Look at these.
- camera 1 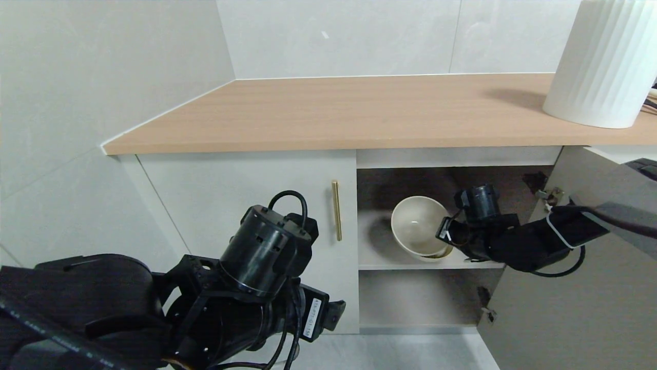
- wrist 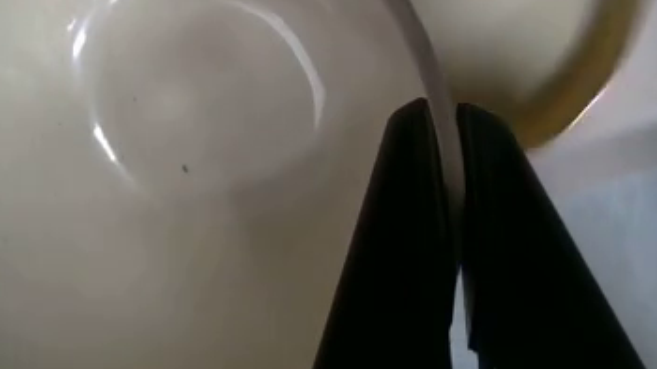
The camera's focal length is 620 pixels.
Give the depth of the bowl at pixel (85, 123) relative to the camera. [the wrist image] 181 mm.
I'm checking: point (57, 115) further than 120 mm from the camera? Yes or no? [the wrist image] Yes.
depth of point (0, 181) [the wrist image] 173 mm.
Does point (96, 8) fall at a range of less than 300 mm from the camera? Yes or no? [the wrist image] Yes.
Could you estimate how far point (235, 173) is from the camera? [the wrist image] 177 mm.
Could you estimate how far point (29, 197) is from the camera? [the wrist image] 176 mm.
